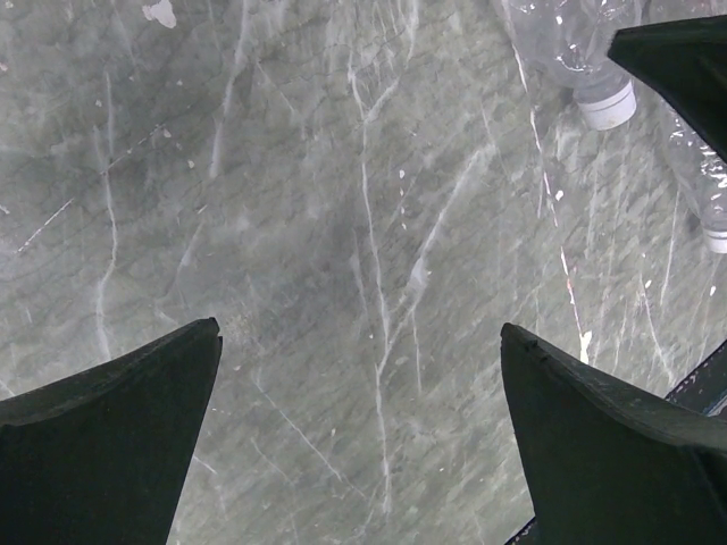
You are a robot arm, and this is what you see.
Pixel <311, 208> sits 10.0 inches from the camera.
The range from the camera to pixel <280, 353> is 10.5 inches.
From the lens, pixel <710, 124> is about 7.7 inches away.
Comparing pixel <169, 357> and pixel <372, 458>, the more distant object is pixel <372, 458>.
Pixel <169, 357> and pixel <280, 353> are 6.0 inches apart.
Checking pixel <172, 82> against pixel <211, 320>, the farther from the camera turns out to be pixel <172, 82>.
